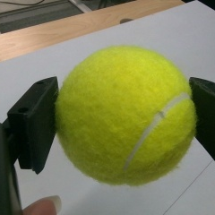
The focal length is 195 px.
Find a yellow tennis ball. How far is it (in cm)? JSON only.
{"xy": [124, 114], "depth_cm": 7.8}
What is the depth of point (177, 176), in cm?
22.6
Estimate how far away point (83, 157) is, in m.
0.088
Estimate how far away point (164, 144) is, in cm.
8.1
